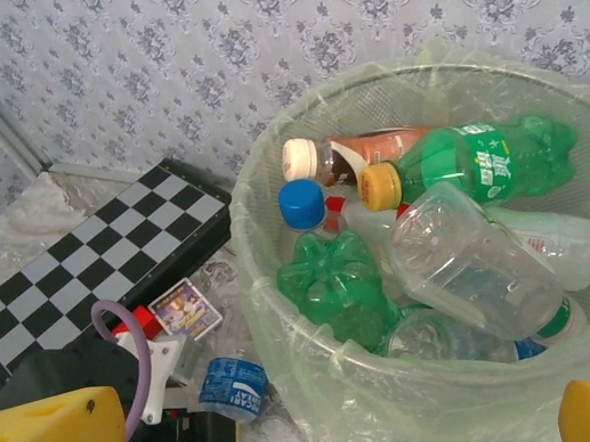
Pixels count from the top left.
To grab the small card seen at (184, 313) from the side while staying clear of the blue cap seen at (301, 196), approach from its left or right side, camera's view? Left
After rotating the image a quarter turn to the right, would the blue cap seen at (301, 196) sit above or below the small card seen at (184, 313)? Below
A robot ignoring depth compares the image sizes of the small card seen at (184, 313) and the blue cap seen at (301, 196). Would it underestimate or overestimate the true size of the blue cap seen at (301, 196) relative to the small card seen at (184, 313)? Overestimate
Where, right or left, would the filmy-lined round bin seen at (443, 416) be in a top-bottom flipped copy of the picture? Right
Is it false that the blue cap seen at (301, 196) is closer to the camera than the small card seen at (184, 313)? No
